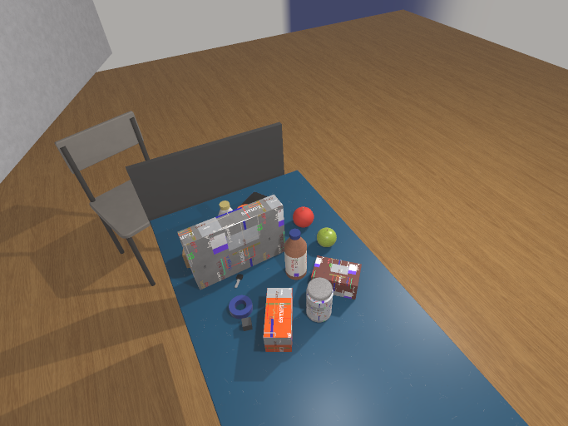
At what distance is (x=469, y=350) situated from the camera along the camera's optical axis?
179.3 centimetres

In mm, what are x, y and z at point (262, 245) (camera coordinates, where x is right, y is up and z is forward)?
(-63, -95, 1047)

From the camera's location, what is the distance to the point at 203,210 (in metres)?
1.28

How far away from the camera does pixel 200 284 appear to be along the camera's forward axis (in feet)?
3.33

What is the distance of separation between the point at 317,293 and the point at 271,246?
0.26m

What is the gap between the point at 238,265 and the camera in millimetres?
1047

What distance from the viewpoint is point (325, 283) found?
88.7 centimetres

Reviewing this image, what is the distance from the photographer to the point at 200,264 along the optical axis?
96.7cm

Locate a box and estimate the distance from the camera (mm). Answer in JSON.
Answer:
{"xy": [234, 240], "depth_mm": 978}

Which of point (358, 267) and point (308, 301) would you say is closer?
point (308, 301)

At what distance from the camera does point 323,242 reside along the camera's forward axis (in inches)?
43.08

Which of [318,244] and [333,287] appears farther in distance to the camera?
[318,244]

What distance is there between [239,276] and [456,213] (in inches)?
78.89

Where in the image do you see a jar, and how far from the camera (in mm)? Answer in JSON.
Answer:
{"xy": [318, 299], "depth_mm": 863}

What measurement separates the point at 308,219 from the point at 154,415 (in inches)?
49.17

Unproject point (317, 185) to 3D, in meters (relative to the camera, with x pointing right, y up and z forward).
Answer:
(0.263, 0.218, 2.806)

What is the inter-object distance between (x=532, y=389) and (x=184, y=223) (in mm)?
1772

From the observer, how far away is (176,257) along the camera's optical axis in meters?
1.12

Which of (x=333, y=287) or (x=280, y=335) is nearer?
(x=280, y=335)
